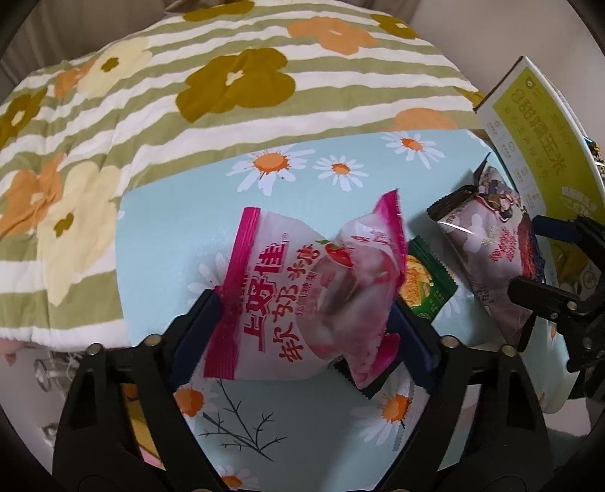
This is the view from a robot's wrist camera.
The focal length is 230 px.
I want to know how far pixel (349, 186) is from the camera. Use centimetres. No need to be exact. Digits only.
16
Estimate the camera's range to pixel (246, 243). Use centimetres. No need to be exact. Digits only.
12
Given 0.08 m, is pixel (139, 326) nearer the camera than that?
nope
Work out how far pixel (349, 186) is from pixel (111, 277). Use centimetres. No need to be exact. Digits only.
34
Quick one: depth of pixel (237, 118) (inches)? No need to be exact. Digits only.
15
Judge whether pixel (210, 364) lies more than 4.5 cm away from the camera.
yep
